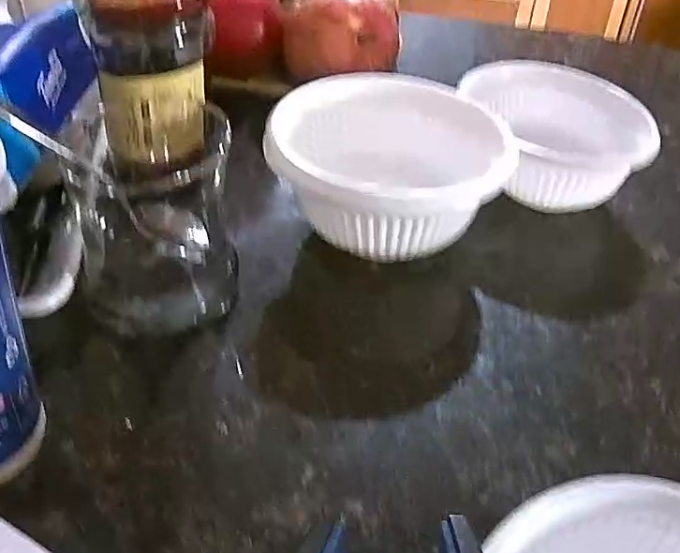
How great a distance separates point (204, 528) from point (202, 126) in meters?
0.228

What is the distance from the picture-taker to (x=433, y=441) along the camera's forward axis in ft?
1.006

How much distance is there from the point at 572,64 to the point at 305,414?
48.8 centimetres

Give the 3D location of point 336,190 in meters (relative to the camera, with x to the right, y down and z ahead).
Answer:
(-0.002, -0.041, 0.333)

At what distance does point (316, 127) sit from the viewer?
40.7 cm

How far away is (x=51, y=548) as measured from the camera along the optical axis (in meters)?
0.255

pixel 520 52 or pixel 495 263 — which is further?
pixel 520 52

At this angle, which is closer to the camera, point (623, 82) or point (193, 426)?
point (193, 426)

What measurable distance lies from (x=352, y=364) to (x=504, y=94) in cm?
24.7

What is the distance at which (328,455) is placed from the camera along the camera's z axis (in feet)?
0.979

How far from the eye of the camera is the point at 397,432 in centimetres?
30.9

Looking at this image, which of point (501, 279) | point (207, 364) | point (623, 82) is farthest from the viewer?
point (623, 82)

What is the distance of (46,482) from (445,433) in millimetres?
182

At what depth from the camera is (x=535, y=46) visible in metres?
0.664

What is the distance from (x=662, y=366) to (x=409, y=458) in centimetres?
15.6

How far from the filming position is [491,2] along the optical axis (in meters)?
2.715

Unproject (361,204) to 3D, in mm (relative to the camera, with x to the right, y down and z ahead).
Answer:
(10, -34, 334)

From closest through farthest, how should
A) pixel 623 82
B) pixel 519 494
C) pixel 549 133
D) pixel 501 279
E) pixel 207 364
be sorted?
pixel 519 494
pixel 207 364
pixel 501 279
pixel 549 133
pixel 623 82

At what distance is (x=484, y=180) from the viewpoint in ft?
1.138

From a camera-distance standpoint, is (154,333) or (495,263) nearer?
(154,333)

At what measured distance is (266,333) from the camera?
1.146ft

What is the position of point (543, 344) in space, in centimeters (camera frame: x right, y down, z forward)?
(10.7, 3.5, 35.6)

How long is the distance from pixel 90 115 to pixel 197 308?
14.8 cm
